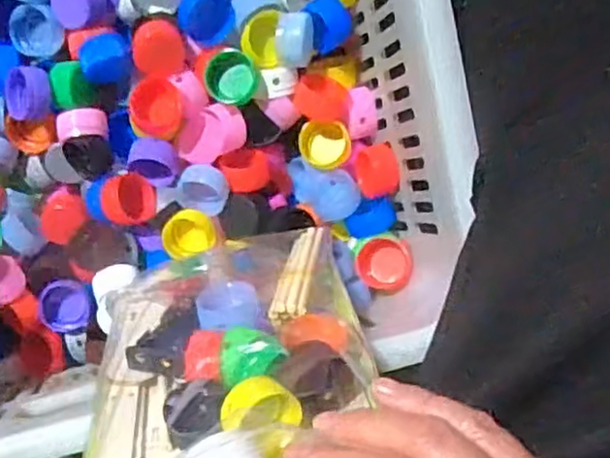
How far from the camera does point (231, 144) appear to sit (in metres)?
0.447

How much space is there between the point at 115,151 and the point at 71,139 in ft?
0.098

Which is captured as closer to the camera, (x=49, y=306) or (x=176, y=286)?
(x=176, y=286)

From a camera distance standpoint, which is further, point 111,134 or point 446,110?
point 111,134

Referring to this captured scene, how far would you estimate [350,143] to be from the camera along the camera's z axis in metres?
0.470

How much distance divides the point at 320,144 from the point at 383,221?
0.215 ft

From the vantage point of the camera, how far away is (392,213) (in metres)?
0.463

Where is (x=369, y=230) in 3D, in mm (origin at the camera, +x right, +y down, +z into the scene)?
(41, 1, 467)

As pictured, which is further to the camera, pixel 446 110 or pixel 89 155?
pixel 89 155

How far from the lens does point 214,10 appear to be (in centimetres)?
43.8

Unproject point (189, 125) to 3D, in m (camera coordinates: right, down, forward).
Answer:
(-0.074, -0.066, 0.449)

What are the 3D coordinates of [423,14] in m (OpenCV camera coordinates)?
(0.059, -0.108, 0.373)

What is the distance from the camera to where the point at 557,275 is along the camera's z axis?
291mm

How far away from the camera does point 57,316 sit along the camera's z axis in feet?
1.468

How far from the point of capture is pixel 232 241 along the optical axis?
0.459m

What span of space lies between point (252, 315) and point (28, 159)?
209 millimetres

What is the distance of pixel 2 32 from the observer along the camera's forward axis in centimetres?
43.6

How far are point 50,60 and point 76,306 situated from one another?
0.160 meters

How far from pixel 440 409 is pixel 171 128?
10.22 inches

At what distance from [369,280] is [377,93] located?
0.387ft

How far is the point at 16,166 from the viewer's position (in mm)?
465
